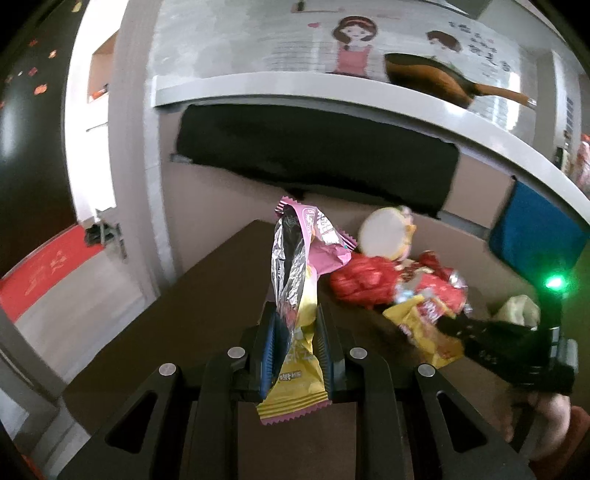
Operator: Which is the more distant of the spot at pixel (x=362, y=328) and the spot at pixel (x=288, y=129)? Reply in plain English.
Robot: The spot at pixel (x=288, y=129) is the farther one.
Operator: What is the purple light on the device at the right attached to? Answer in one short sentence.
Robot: The light is green, not purple, and it is on a black device held by a hand.
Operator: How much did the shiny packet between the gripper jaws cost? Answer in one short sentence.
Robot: I can't tell its cost from the photo.
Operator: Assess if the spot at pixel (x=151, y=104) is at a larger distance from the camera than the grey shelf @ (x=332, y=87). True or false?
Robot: true
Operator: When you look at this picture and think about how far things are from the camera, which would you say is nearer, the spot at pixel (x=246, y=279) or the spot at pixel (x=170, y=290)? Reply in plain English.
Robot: It's the spot at pixel (x=170, y=290).
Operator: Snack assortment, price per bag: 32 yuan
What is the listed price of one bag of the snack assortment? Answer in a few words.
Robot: 32 yuan
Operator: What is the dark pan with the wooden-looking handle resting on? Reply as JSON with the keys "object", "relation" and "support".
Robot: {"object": "pan", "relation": "on", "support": "white ledge"}
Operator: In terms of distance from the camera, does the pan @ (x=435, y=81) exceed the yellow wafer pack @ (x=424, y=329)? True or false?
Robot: true
